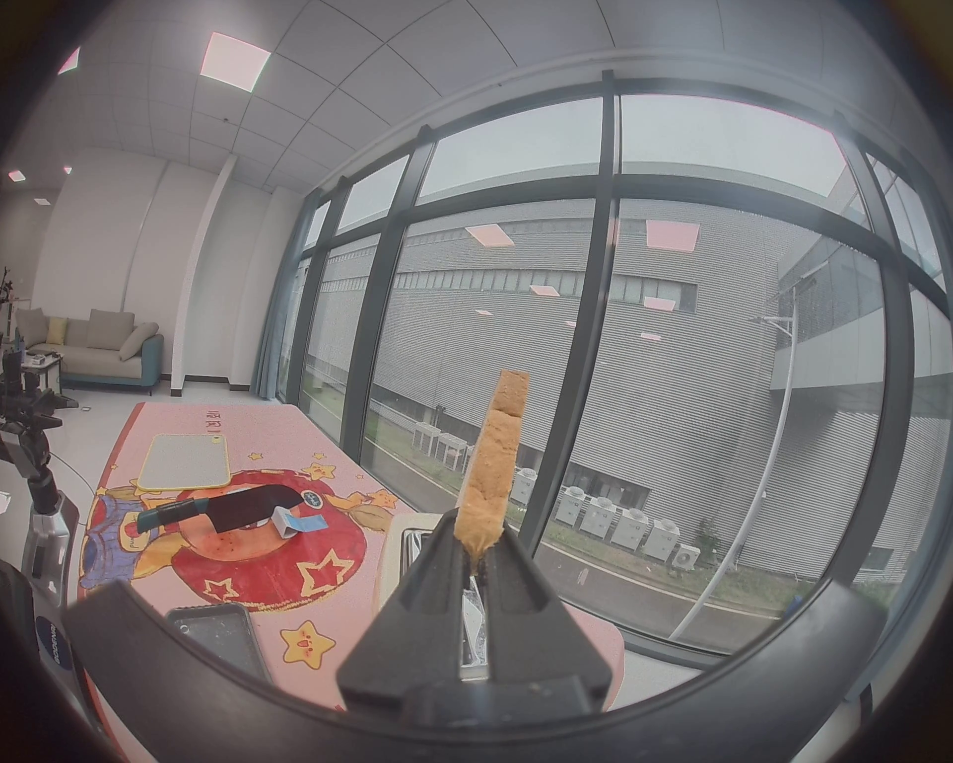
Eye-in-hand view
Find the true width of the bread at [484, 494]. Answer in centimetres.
1.5 cm

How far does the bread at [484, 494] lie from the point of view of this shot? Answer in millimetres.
74 mm

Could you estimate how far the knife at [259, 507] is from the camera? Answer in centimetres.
31.1 cm

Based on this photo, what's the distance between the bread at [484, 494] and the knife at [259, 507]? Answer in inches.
17.8 in

